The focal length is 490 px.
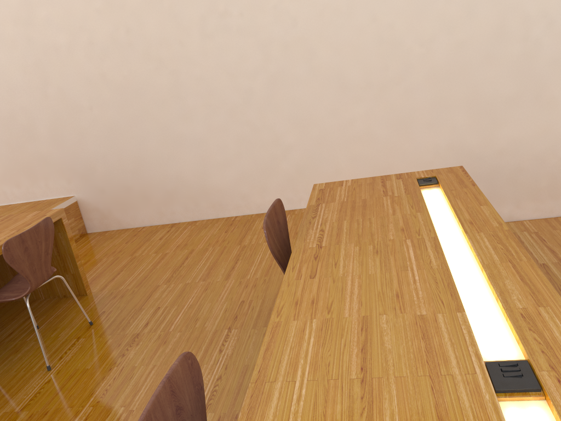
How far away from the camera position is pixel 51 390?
7.48 feet

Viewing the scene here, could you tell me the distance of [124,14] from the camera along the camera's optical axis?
3846 millimetres

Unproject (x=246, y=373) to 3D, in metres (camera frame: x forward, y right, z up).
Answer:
(2.15, -0.15, -0.72)

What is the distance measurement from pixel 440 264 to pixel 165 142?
10.3ft

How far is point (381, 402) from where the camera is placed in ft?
3.25

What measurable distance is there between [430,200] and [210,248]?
1.97m

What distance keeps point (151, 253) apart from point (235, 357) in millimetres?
1723

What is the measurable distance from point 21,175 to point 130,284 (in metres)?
2.02

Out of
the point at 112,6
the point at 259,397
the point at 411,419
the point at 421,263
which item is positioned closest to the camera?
the point at 411,419

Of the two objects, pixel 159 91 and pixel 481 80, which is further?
pixel 159 91

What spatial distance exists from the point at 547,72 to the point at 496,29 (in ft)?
1.59

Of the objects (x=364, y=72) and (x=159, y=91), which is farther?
(x=159, y=91)

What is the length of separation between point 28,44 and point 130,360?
9.90 feet

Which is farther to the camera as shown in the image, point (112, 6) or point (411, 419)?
point (112, 6)

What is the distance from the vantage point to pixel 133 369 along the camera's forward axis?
7.62ft

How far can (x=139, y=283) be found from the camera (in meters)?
3.26

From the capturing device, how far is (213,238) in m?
3.85

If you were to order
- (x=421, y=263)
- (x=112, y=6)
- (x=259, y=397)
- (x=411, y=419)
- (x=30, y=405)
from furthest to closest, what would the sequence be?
(x=112, y=6)
(x=30, y=405)
(x=421, y=263)
(x=259, y=397)
(x=411, y=419)

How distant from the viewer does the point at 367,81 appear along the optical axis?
3728mm

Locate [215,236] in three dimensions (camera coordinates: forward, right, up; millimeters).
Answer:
(3877, -522, -208)

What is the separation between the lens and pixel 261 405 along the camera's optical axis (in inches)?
41.1

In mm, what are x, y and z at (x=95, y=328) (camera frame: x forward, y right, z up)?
(2777, -1057, -675)

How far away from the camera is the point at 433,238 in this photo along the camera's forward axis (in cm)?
169
